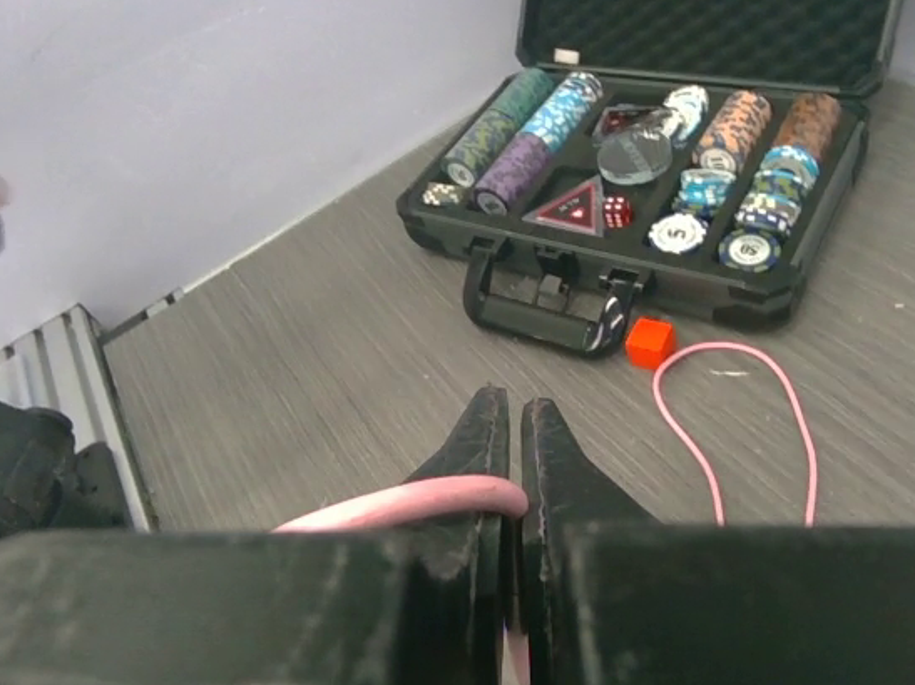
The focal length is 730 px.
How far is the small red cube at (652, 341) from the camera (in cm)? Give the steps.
True size ≈ 3.7 cm
Opposite edges: (643, 370), (660, 319)
Apparent size = sqrt((660 - 643)^2 + (370 - 319)^2) = 54 px
Depth = focal length * true size / apparent size = 730 * 3.7 / 54 = 50.0 cm
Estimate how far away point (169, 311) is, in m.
0.683
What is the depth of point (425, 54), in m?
0.789
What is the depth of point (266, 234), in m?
0.799
